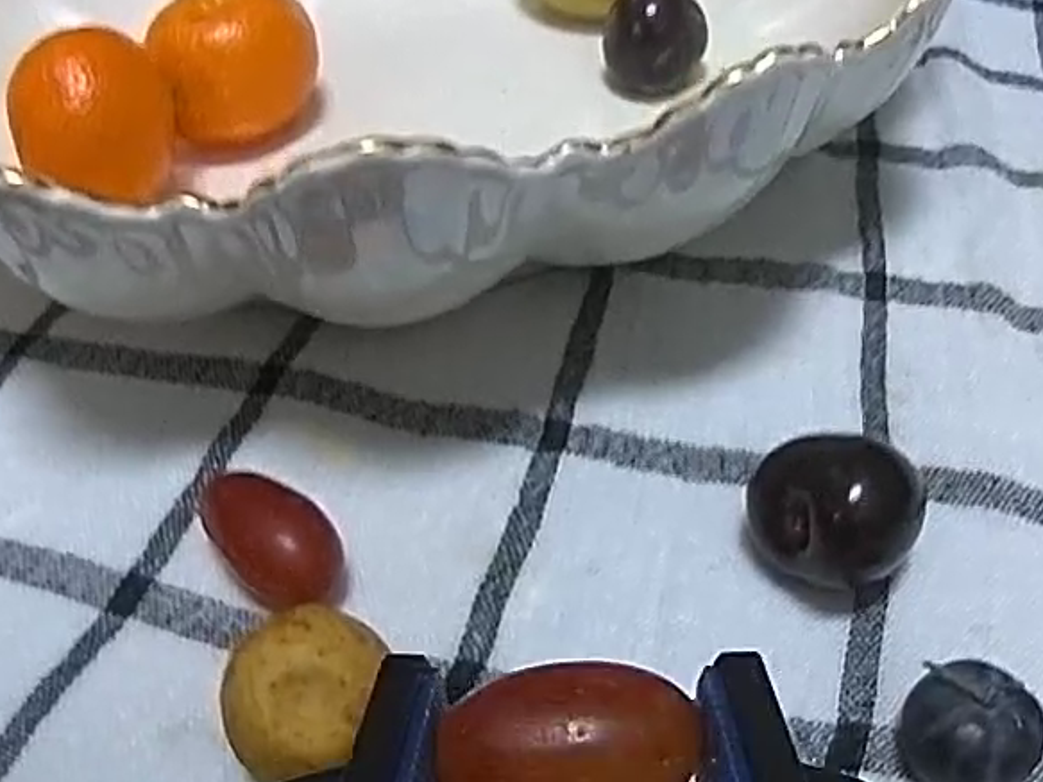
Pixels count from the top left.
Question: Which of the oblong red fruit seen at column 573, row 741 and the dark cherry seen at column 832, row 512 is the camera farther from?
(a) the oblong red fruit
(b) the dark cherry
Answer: b

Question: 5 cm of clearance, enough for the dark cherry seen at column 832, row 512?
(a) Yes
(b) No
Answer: a

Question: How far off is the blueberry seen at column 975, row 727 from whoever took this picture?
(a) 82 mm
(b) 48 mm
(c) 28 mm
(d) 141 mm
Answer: d

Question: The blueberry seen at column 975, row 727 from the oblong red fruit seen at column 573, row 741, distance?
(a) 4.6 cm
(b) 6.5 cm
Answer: b

